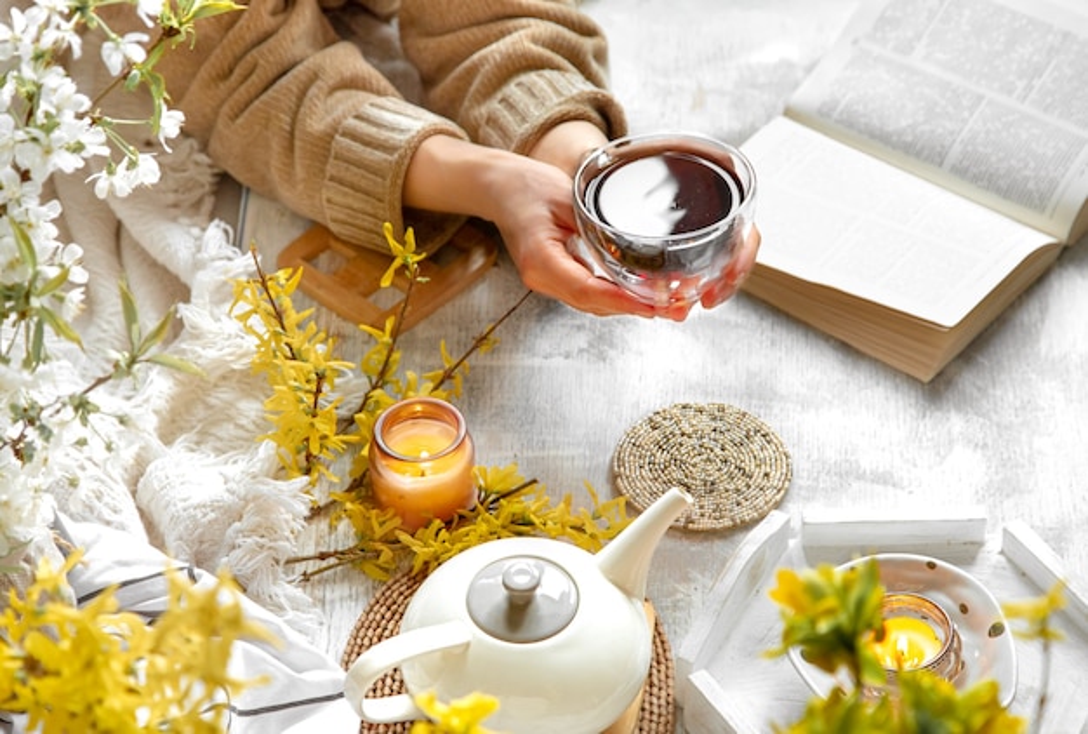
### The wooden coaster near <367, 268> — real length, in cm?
about 14.1 centimetres

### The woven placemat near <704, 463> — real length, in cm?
about 10.7 centimetres

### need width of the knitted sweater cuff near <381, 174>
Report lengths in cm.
about 9.9 centimetres

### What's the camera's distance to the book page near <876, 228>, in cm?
about 142.6 centimetres

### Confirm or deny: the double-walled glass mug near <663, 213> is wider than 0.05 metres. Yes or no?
yes

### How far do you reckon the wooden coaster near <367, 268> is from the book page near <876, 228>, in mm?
about 340 millimetres

